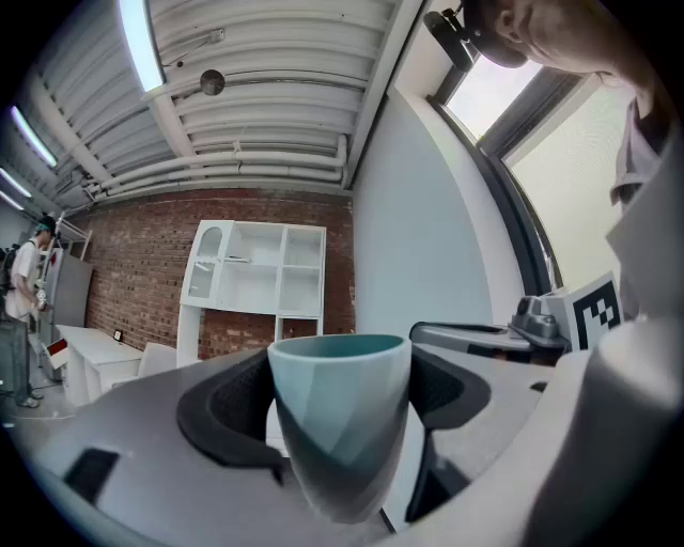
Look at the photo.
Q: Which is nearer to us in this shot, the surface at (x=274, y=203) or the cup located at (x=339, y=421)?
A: cup located at (x=339, y=421)
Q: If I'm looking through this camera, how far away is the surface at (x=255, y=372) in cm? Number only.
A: 6.5
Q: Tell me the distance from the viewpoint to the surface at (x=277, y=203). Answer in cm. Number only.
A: 150.3
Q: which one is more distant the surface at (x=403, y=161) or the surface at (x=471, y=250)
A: surface at (x=403, y=161)
